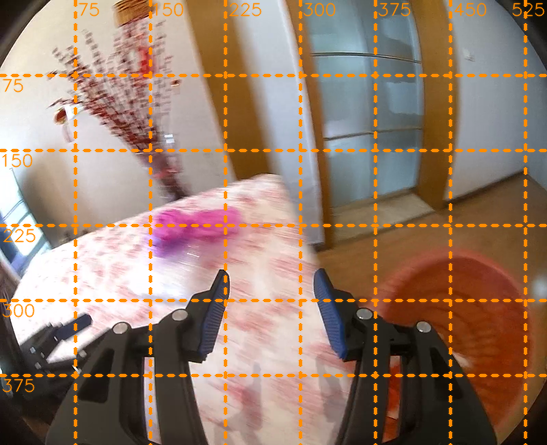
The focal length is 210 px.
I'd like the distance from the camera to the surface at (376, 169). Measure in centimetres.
132.3
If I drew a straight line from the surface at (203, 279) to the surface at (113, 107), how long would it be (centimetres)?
46.2
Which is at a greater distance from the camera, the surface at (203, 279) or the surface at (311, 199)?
surface at (311, 199)
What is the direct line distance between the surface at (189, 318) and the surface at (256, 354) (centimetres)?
13.6
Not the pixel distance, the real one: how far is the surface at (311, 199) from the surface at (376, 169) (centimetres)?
66.8
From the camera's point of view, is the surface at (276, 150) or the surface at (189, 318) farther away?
surface at (276, 150)
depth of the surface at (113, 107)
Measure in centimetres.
33.8
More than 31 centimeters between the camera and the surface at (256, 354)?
Nope.
